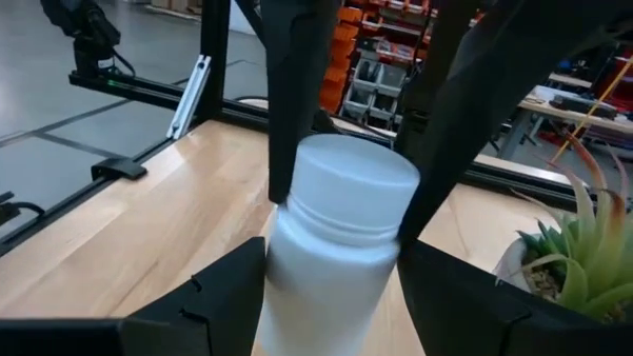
Sweeping a vertical line from the image's left edge toward its right, would it reach the plant before the bottle at [332, 246]?
1) yes
2) no
2) no

If the bottle at [332, 246] is struck on the side facing away from the plant, which way does it get knocked from the camera's view, right or left?
1) left
2) right
2) right

